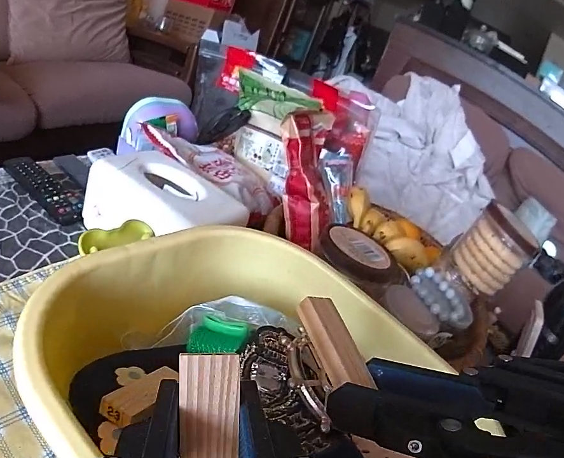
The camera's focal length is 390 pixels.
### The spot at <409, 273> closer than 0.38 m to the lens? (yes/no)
no

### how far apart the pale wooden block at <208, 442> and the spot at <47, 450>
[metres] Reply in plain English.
The direct distance between the pale wooden block at <208, 442> and the spot at <47, 450> works out to 0.204 m.

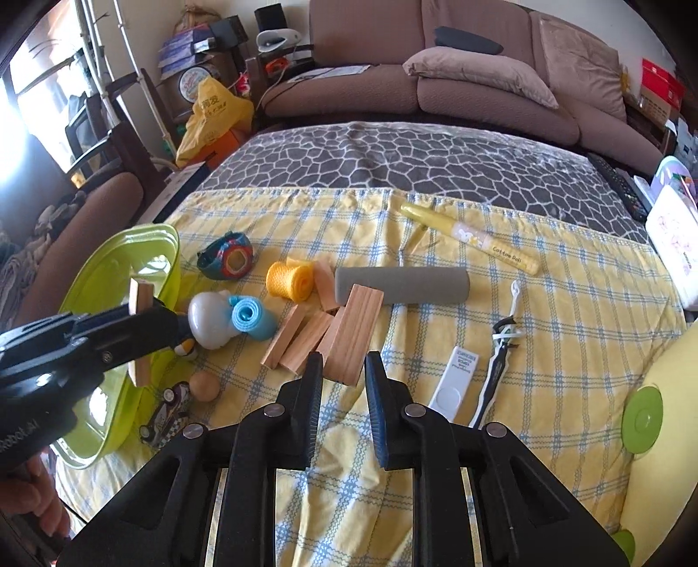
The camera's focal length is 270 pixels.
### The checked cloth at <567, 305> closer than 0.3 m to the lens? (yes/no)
yes

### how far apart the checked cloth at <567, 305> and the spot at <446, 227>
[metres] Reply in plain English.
The direct distance between the checked cloth at <567, 305> and the spot at <446, 227> works out to 0.137 m.

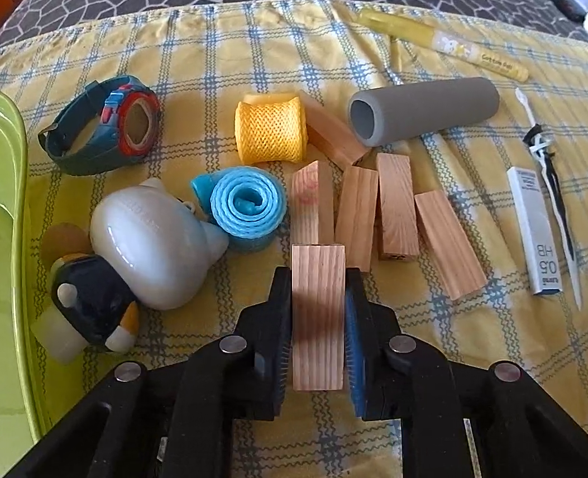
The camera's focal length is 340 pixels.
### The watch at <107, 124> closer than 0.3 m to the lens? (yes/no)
yes

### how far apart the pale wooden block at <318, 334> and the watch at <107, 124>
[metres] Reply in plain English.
The direct distance between the pale wooden block at <318, 334> and the watch at <107, 124> works out to 0.121 m.

